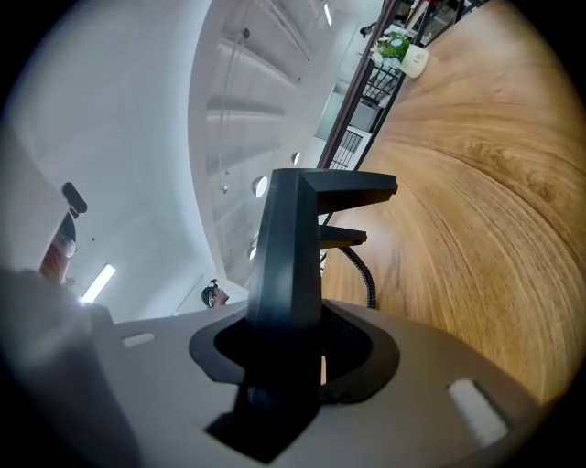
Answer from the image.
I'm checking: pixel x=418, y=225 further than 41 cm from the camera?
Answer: Nope.
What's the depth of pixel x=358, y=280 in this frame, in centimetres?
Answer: Around 28.4 cm.
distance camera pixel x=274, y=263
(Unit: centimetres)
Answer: Around 8.4 cm.
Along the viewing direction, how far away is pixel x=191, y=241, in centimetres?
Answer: Around 210.9 cm.
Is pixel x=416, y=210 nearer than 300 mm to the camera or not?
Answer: Yep.
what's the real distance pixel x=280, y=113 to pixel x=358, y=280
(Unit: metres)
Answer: Around 6.172 m.
